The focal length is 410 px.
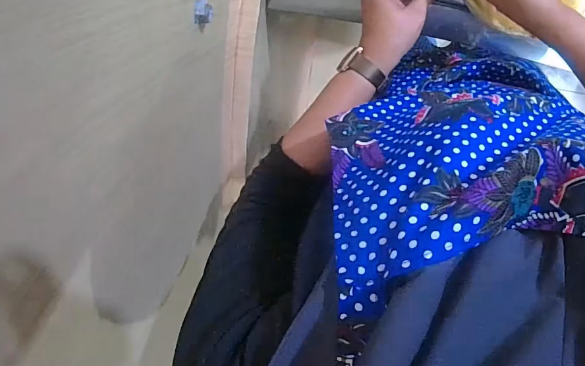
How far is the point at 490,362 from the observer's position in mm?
158

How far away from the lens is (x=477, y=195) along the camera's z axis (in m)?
0.19

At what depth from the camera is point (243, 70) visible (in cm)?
53.3

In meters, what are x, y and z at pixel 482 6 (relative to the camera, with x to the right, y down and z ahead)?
(0.217, -0.210, 0.407)

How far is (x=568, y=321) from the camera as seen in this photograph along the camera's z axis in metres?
0.16

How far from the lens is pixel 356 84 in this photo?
1.358 ft

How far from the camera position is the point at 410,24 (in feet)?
1.28

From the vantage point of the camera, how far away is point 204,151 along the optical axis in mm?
497

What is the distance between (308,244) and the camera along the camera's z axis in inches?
9.96

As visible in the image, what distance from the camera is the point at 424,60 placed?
47.6 centimetres
